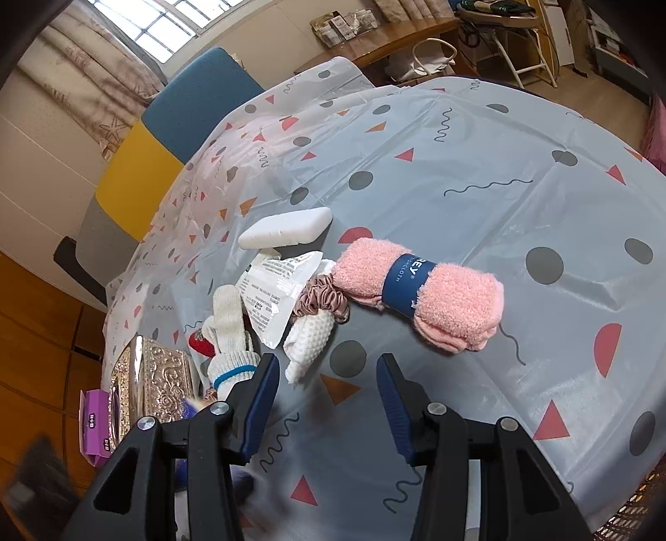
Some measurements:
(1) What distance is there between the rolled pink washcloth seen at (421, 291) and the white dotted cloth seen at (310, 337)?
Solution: 8.4 centimeters
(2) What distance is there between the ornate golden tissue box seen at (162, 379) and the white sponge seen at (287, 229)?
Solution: 21.7 centimeters
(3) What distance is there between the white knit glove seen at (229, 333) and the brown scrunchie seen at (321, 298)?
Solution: 10.7 centimeters
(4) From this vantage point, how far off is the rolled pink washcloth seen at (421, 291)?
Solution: 15.0 centimeters
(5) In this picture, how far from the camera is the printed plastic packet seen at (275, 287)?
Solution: 21.3 centimeters
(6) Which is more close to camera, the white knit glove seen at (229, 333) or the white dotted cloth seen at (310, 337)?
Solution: The white dotted cloth
